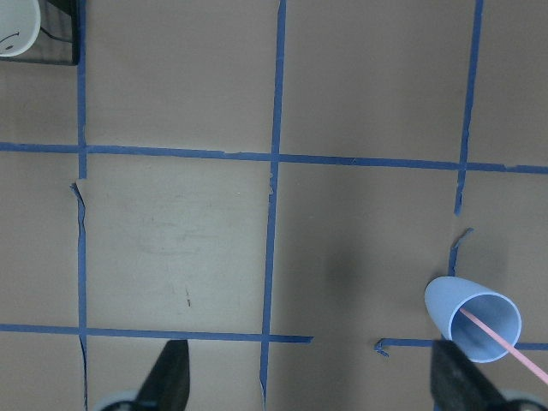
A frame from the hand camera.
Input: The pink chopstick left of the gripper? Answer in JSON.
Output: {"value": false}
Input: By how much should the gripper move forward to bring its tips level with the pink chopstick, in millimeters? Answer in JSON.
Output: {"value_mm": 221}
